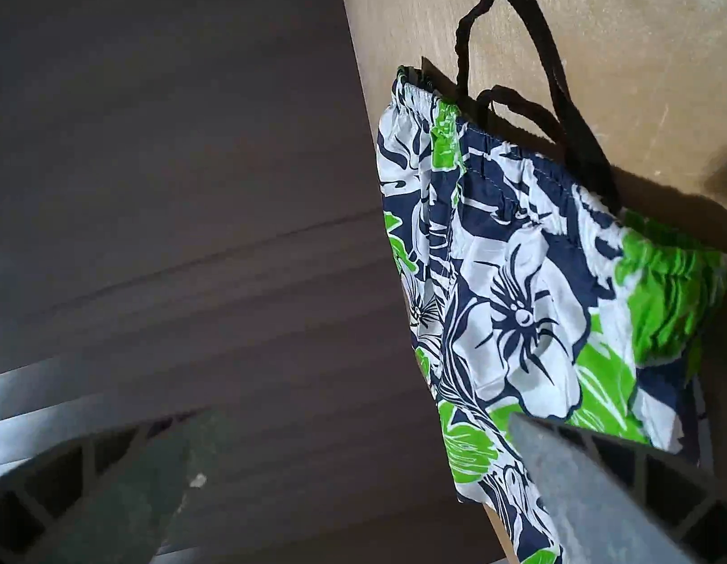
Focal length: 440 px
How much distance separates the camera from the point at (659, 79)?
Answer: around 118 mm
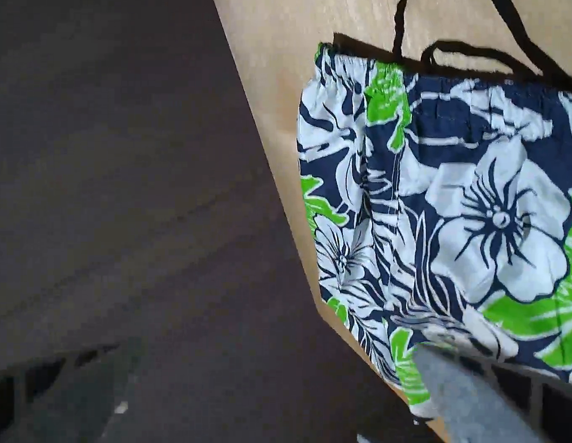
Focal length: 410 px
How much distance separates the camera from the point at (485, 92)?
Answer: around 225 mm
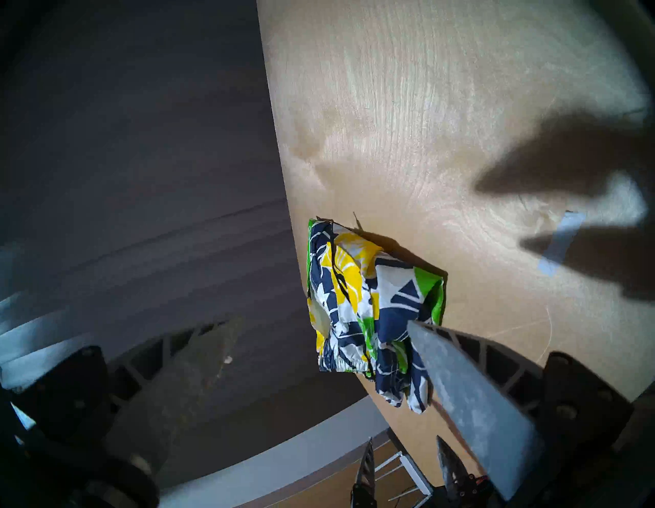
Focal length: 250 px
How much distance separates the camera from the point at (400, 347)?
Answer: around 254 mm
